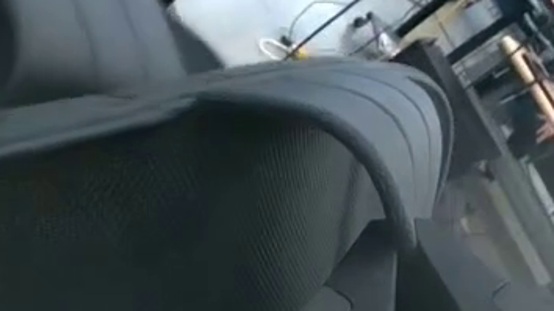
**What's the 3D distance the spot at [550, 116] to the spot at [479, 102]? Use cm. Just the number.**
36.3

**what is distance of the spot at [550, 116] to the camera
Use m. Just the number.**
2.041

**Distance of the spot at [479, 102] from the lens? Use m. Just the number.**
2.329

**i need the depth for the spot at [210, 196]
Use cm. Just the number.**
11.1

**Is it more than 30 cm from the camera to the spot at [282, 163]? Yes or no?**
No.

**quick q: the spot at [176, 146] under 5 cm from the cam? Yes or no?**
No.

